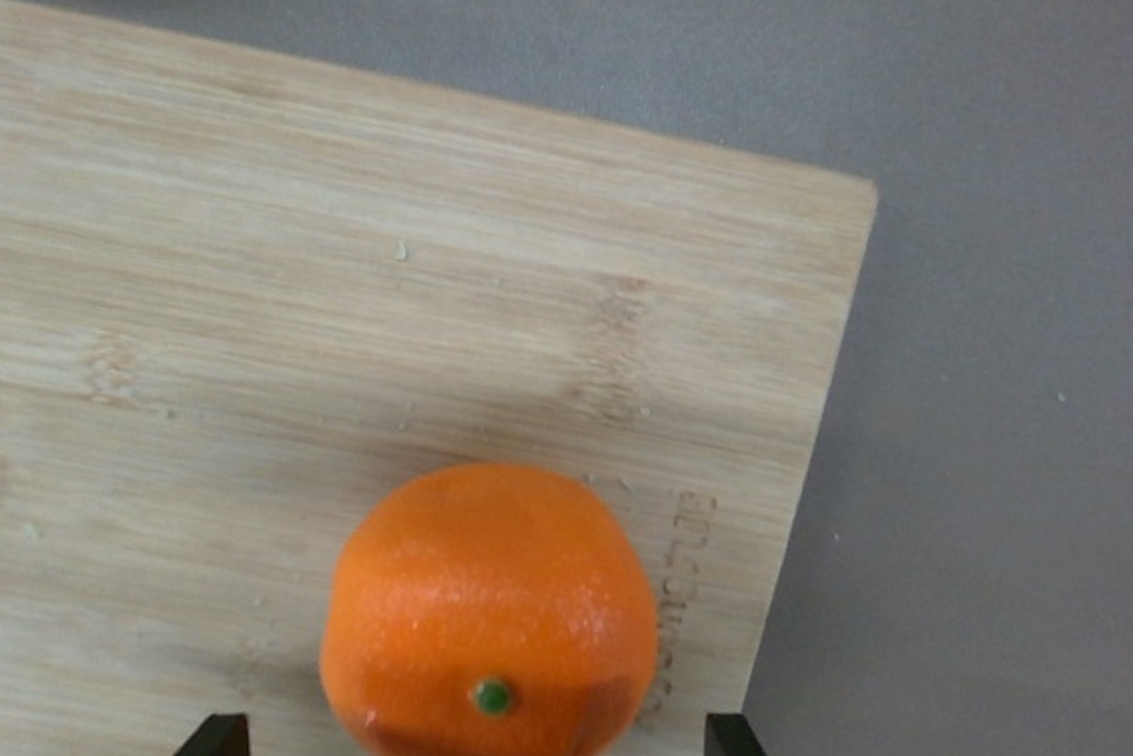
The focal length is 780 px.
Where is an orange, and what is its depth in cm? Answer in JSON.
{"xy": [488, 620], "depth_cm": 14.9}
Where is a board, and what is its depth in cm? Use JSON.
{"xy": [181, 349], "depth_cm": 19.4}
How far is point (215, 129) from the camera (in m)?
0.184
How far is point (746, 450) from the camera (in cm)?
19.8
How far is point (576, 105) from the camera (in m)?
0.195
